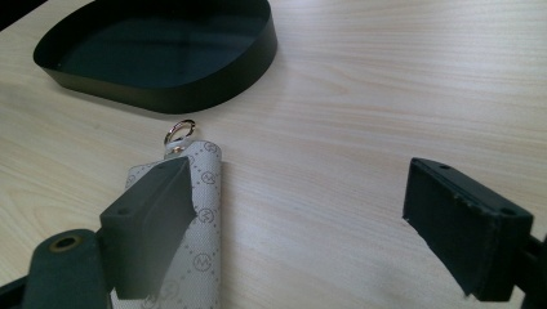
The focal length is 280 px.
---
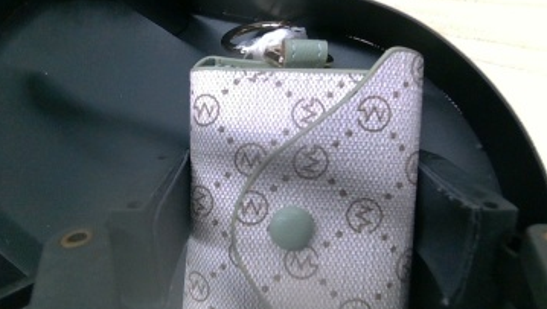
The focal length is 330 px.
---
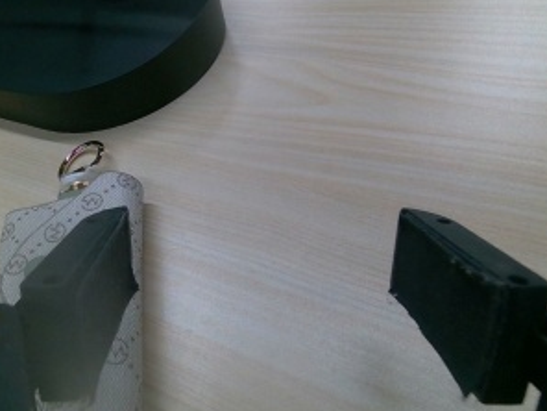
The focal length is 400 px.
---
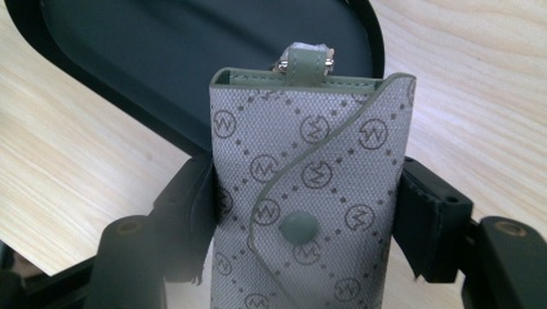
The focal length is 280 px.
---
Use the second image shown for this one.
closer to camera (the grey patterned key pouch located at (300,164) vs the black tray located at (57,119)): grey patterned key pouch
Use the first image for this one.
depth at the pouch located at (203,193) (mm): 156
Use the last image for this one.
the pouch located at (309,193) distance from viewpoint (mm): 79
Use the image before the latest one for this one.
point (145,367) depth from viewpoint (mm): 144
